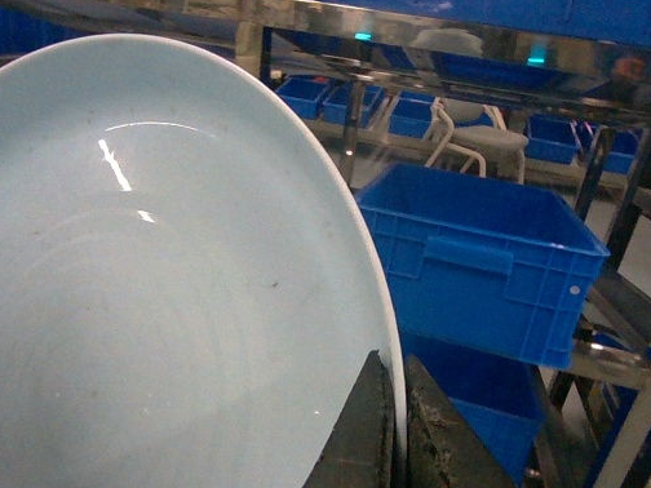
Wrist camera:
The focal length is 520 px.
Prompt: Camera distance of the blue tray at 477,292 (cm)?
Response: 65.5 centimeters

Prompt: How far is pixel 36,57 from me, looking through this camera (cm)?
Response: 13.2 centimeters

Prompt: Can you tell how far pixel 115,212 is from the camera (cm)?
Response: 14.0 centimeters

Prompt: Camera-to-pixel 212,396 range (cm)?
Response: 11.9 centimeters

